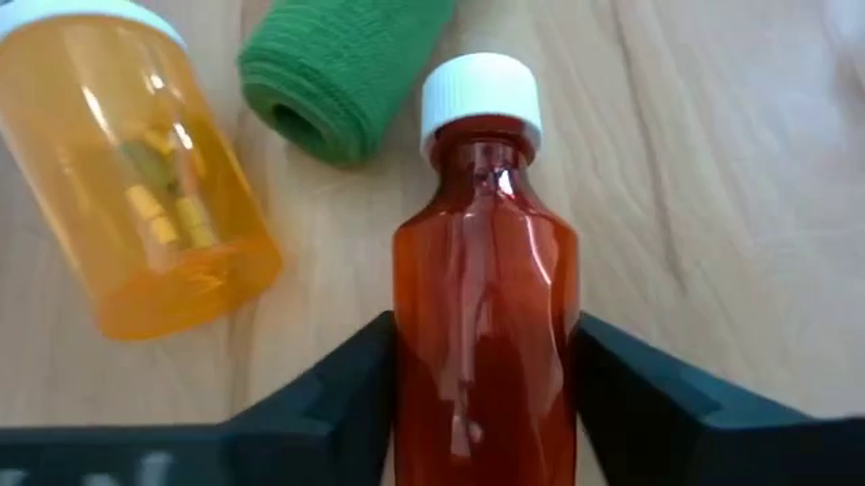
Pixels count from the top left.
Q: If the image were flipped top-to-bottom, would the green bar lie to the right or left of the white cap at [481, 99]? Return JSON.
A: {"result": "left"}
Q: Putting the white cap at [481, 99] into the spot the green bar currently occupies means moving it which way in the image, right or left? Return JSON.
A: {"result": "left"}
